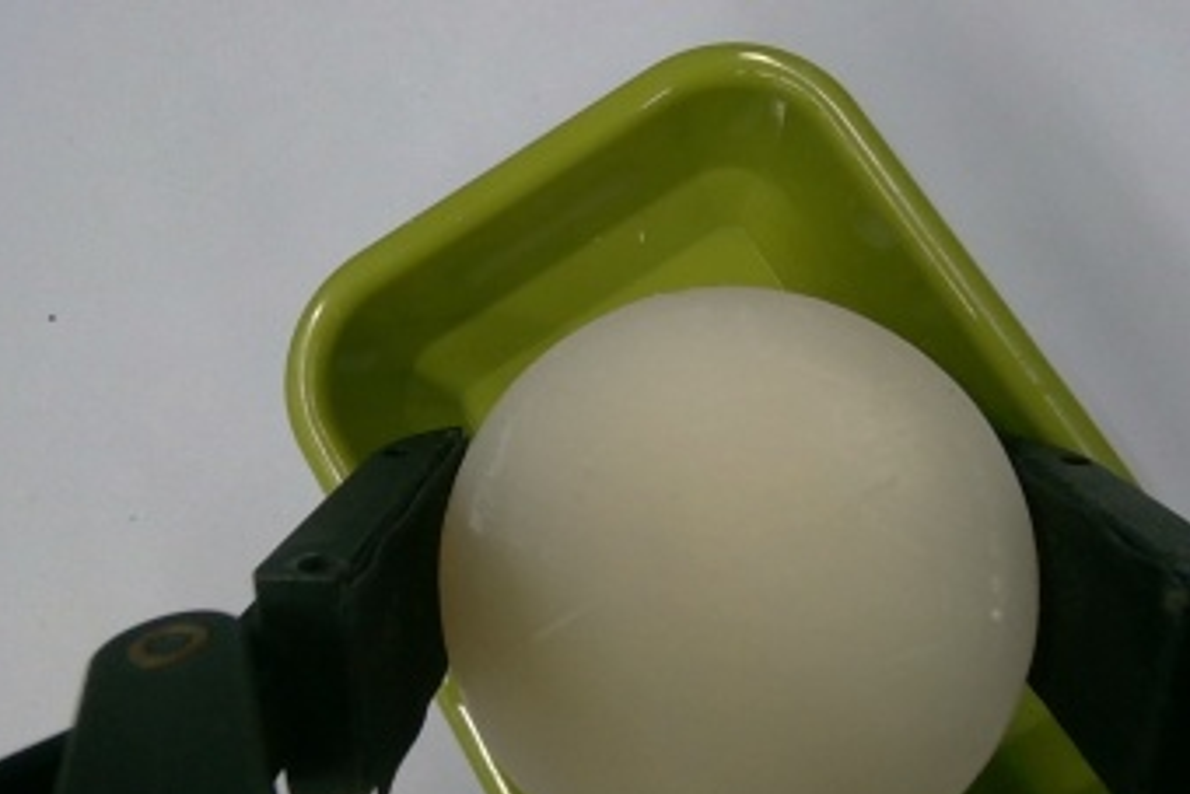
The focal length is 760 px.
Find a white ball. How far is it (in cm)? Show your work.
Pixel: (743, 599)
Edges: (442, 563), (1034, 563)
Size in pixels = 1034 - 442 = 592 px
Real size ~ 6.2 cm
Distance from the camera = focal length * real size / size in pixels = 760 * 6.2 / 592 = 8.0 cm
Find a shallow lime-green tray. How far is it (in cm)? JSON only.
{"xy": [722, 180], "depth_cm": 12.8}
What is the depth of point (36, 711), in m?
0.144
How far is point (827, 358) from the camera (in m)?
0.077
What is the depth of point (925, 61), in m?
0.142
